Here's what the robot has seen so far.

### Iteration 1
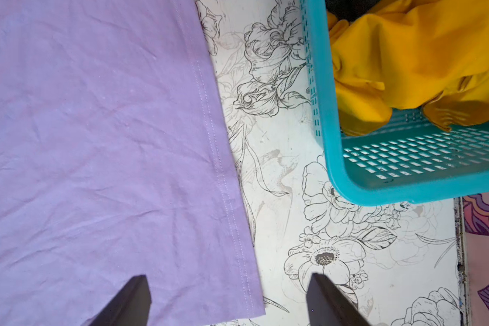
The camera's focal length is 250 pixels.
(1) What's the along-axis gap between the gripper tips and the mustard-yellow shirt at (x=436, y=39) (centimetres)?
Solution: 14.6
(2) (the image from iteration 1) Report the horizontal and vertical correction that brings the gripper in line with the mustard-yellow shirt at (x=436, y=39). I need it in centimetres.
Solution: right by 15.9; up by 7.3
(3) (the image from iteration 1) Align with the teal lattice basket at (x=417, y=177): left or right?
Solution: right

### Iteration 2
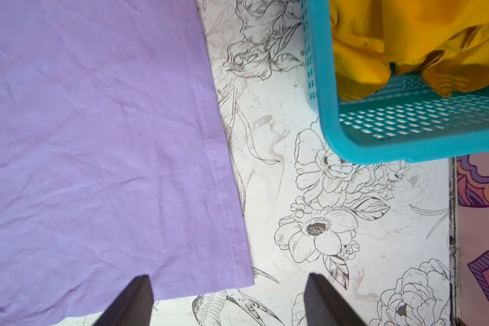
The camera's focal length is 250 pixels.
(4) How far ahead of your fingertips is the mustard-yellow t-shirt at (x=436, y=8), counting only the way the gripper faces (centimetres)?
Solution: 13.4
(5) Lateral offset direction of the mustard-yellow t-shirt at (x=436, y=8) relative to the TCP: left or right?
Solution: right

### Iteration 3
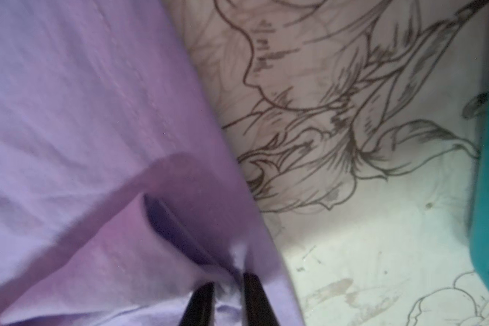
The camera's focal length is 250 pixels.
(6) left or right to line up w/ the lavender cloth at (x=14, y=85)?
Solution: left

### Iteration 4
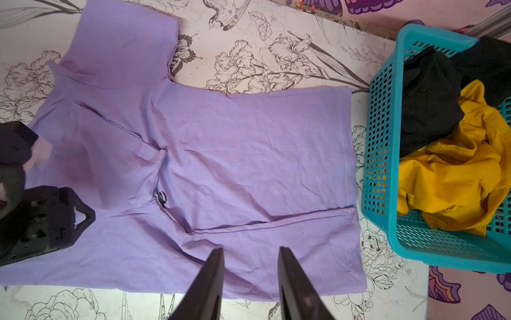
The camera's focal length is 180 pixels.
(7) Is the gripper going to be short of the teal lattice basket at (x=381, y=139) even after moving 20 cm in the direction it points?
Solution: Yep

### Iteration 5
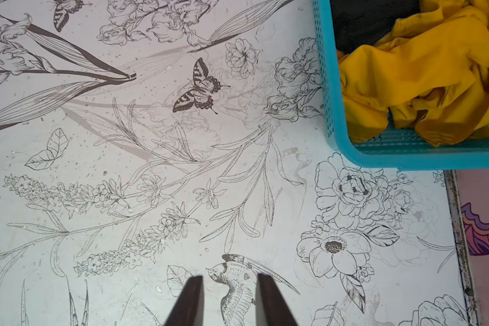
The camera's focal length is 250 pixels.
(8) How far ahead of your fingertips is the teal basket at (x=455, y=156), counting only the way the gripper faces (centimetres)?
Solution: 16.6

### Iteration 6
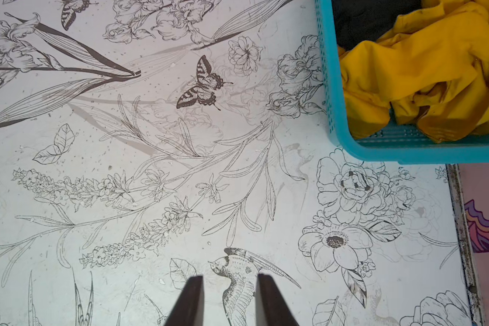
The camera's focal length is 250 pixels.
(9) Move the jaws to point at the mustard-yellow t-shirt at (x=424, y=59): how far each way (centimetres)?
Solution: right by 21.3; up by 4.9
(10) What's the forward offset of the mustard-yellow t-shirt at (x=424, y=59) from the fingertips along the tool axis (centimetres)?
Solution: 22.5
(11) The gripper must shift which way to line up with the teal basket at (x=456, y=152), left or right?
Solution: right
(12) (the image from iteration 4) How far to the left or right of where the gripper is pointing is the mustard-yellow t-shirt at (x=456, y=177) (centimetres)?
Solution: right by 31.5
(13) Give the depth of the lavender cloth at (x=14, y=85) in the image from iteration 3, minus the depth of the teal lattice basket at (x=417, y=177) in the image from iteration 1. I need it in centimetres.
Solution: -13.5
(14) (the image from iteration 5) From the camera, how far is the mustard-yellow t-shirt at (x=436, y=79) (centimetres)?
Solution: 27.2
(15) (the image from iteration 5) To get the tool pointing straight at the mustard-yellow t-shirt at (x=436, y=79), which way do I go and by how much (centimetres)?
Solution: right by 22.5; up by 3.1
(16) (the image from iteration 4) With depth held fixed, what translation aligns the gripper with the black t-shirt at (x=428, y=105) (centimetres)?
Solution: right by 29.3; up by 2.6
